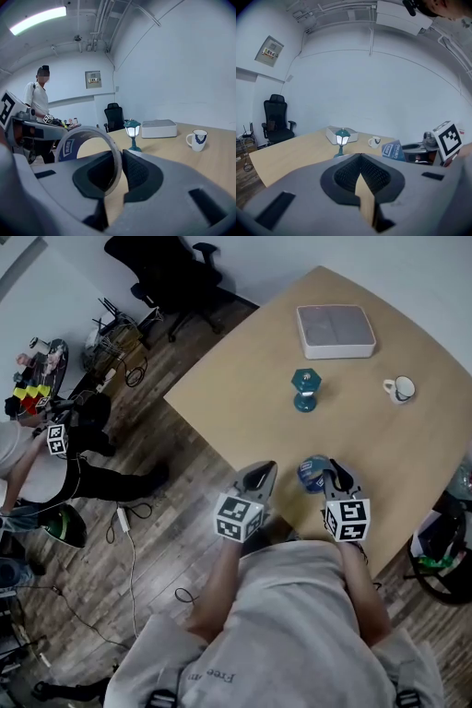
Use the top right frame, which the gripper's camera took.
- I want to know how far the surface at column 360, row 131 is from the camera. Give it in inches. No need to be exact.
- Around 40 inches.
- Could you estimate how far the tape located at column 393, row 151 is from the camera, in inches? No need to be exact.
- Around 5 inches.
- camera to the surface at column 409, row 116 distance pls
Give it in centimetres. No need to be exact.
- Around 88 centimetres.
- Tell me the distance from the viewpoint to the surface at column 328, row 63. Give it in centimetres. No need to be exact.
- Around 105 centimetres.
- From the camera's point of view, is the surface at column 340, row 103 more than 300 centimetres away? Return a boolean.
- False
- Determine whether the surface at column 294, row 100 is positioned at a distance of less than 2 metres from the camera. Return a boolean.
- True
